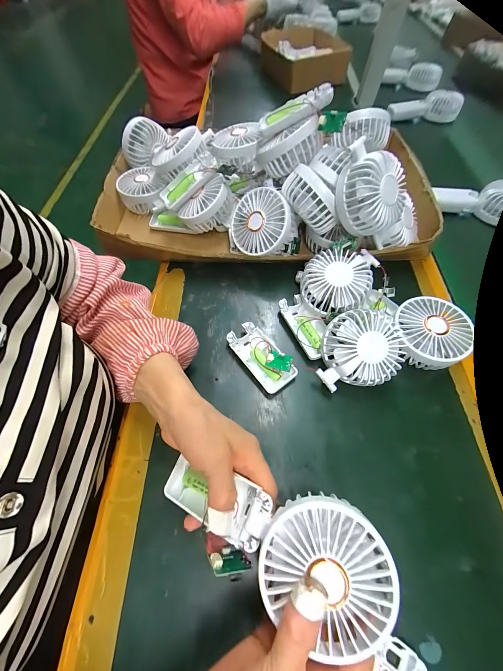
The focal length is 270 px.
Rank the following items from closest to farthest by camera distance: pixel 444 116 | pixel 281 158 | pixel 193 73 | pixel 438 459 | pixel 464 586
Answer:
pixel 464 586 → pixel 438 459 → pixel 281 158 → pixel 444 116 → pixel 193 73

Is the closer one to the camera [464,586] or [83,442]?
[83,442]

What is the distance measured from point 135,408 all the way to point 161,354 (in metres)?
0.09

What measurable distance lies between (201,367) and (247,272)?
0.534 ft

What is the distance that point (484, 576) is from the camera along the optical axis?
0.23 metres

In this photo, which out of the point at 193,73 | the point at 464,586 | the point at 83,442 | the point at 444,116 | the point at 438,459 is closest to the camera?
the point at 83,442

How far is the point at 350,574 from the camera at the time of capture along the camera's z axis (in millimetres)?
168

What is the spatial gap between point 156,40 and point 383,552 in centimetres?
127.7

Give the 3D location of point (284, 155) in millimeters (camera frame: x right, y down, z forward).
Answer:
(42, -231, 341)

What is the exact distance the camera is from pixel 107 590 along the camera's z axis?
0.23 metres

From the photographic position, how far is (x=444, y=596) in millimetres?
227

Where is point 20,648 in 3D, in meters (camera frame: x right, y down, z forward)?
(-0.138, 0.188, 0.160)

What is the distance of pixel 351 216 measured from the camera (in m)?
0.32

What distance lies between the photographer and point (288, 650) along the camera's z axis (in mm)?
147

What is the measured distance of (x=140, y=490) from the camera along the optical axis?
0.869 feet

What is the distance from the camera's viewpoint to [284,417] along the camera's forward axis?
30.2cm

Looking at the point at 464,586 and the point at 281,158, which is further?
the point at 281,158

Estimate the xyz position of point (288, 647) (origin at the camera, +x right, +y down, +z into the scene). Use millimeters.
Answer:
(20, 172, 147)

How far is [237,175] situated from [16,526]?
1.418 ft

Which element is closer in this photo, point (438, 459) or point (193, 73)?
point (438, 459)

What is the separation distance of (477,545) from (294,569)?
0.19m

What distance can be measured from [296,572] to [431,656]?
155 mm

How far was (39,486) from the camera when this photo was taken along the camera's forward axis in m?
0.16
